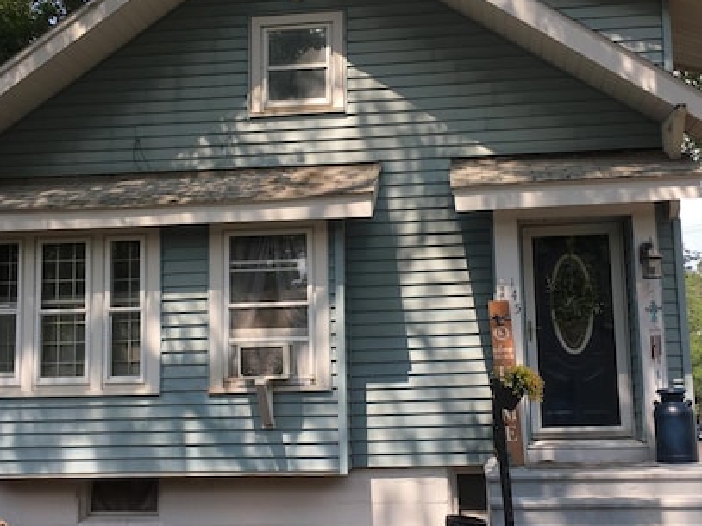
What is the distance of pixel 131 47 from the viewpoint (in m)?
9.51

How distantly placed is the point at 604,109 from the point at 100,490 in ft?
22.2

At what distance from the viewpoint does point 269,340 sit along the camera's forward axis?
27.9 ft

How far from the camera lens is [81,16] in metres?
8.71

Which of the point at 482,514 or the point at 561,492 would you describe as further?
the point at 482,514

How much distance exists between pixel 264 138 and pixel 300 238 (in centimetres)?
132

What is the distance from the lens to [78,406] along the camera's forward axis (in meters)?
8.57

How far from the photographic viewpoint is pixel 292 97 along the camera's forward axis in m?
9.40

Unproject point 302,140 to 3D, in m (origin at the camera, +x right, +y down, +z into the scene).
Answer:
(-0.53, -1.34, 9.23)

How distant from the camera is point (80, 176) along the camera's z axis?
9362mm

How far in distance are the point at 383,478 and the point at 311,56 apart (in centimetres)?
466

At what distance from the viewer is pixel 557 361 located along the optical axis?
8.50 m

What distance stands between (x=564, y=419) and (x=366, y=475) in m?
2.09

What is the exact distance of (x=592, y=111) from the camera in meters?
8.85

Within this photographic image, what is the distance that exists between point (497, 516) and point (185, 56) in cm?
602

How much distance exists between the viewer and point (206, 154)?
366 inches

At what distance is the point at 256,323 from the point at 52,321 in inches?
85.8

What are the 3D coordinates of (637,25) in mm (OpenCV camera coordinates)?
(3086, -2562, 9129)

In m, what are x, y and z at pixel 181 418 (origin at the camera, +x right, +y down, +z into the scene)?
(-1.72, 1.58, 8.47)

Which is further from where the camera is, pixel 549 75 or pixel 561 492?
pixel 549 75
